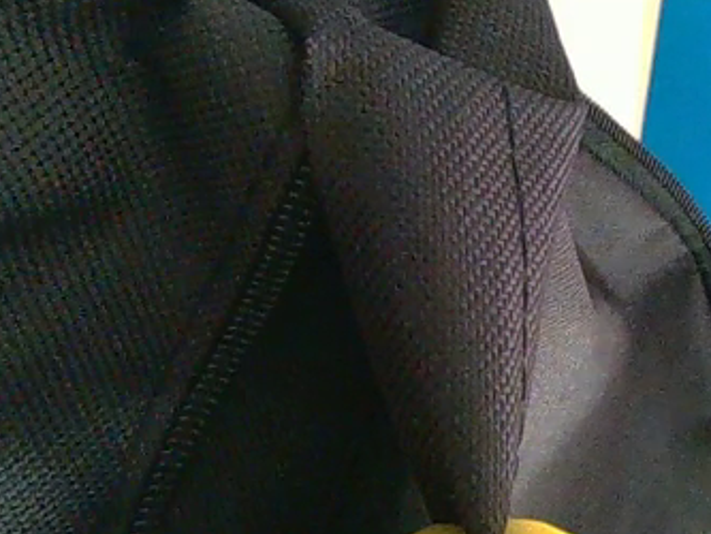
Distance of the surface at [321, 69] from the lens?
Roughly 87mm.
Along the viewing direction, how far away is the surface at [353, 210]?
The surface at [353, 210] sits about 88mm away.
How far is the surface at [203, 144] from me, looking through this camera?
Looks like 91mm.
